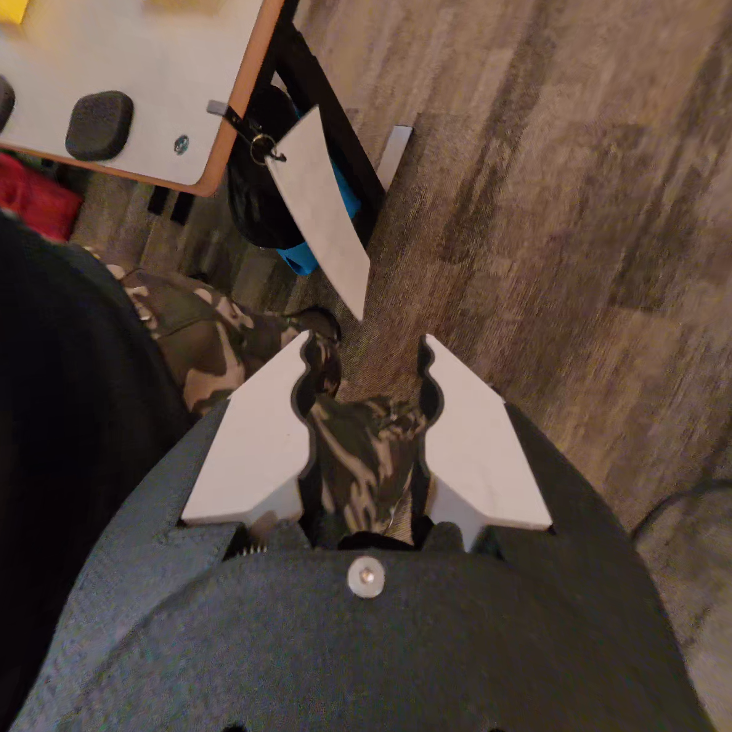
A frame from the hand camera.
Please report the distance between the lens and pixel x=39, y=560. Round it.
Answer:
14 centimeters
If you stretched a string from pixel x=102, y=6 straight to pixel x=472, y=178, how long would it be? Round it.
Answer:
101 centimeters
Depth to pixel x=361, y=300, please. Round it.
Answer:
91 centimeters
Could you check which is nearer to the camera, pixel x=42, y=5 or pixel x=102, y=6?
Answer:
Pixel x=102, y=6
How much farther from the camera is pixel x=472, y=178 than pixel x=670, y=347? Round it.
Answer:
23 centimeters
